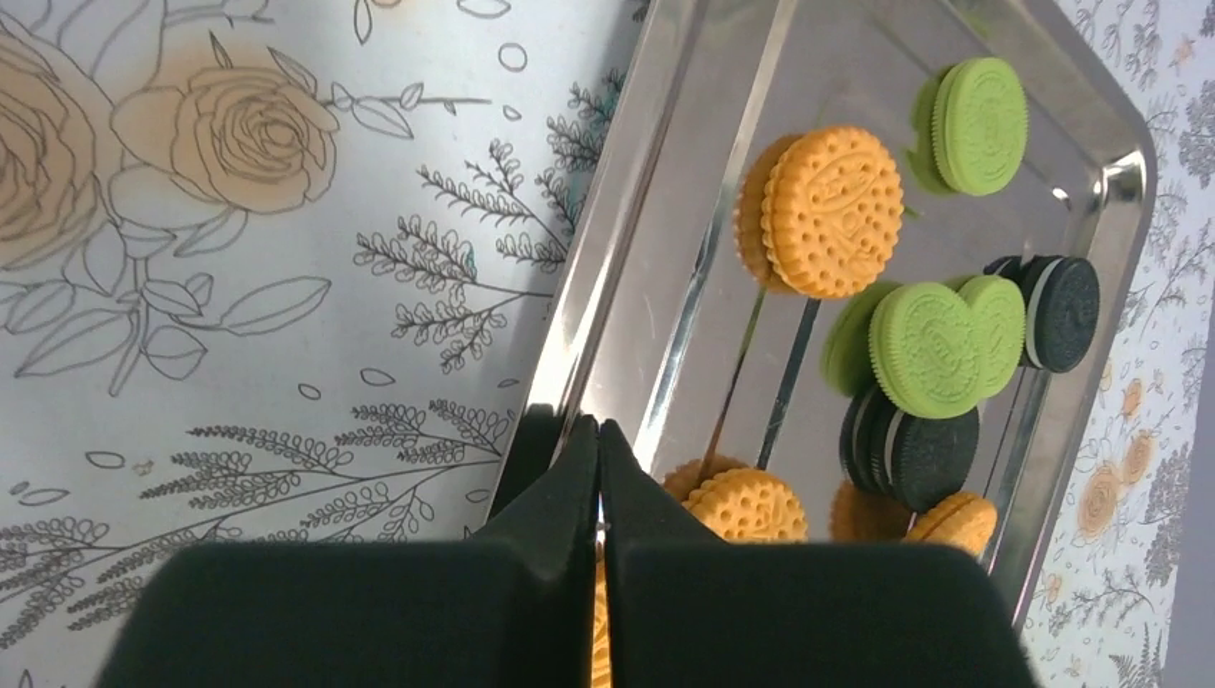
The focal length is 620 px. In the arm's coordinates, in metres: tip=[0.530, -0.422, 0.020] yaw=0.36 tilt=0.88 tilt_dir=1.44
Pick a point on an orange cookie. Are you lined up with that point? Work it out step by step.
Orange cookie: pixel (833, 192)
Spot straight below the gripper: (581, 419)
Offset right in the picture ≈ 0.077 m
Offset up in the picture ≈ 0.061 m
Picture right, in the arm's axes = (cos(yaw), sin(yaw)) = (cos(0.36), sin(0.36)) = (0.936, 0.352)
Picture up, in the arm's axes = (-sin(yaw), cos(yaw)) = (-0.352, 0.936)
Move = offset right × picture right + offset up × picture up = 0.077 × (0.936, 0.352) + 0.061 × (-0.352, 0.936) = (0.051, 0.084) m
Target = tip + move = (0.530, -0.422) + (0.051, 0.084) = (0.581, -0.338) m
Distance to move = √(0.051² + 0.084²) = 0.098 m
Lined up (within 0.02 m)? 0.098 ≥ 0.02, so no
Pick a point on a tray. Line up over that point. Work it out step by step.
Tray: pixel (757, 70)
Spot straight below the gripper: (581, 419)
Offset right in the picture ≈ 0.056 m
Offset up in the picture ≈ 0.094 m
Picture right, in the arm's axes = (cos(yaw), sin(yaw)) = (cos(0.36), sin(0.36)) = (0.936, 0.352)
Picture up, in the arm's axes = (-sin(yaw), cos(yaw)) = (-0.352, 0.936)
Move = offset right × picture right + offset up × picture up = 0.056 × (0.936, 0.352) + 0.094 × (-0.352, 0.936) = (0.019, 0.108) m
Target = tip + move = (0.530, -0.422) + (0.019, 0.108) = (0.549, -0.314) m
Distance to move = √(0.019² + 0.108²) = 0.110 m
Lined up before moving (within 0.02 m)? 0.110 ≥ 0.02, so no
